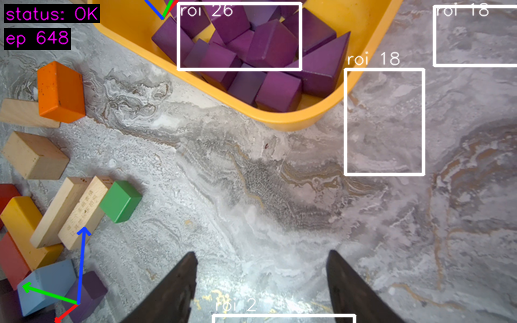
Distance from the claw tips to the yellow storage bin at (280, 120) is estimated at 0.07 meters.
